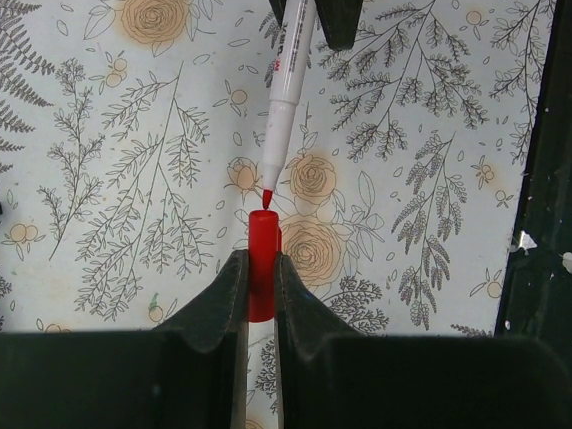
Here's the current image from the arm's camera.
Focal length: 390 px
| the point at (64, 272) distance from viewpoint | 213 mm. |
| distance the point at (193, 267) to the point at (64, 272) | 73 mm. |
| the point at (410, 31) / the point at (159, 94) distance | 154 mm. |
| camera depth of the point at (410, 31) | 237 mm. |
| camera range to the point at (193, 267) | 215 mm. |
